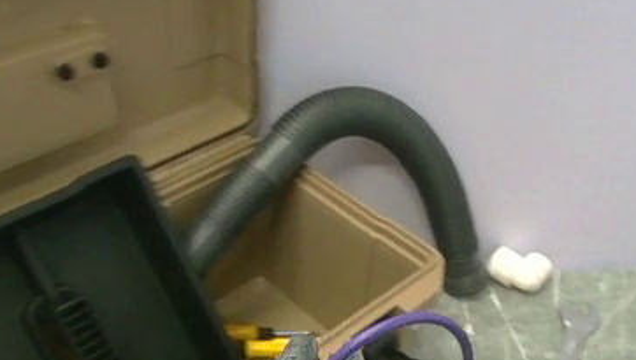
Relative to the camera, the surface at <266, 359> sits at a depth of 28.6in.
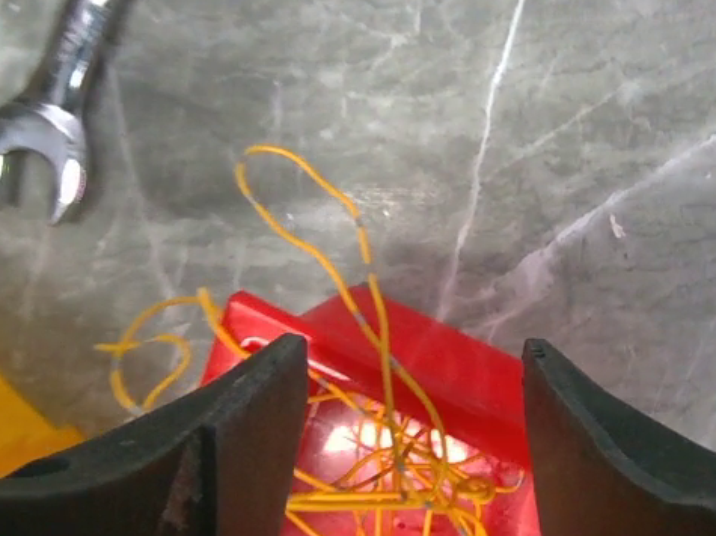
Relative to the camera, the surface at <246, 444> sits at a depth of 4.1in.
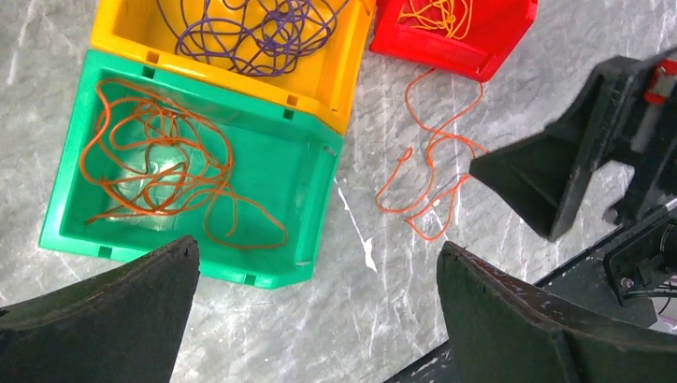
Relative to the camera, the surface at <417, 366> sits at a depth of 15.6in.
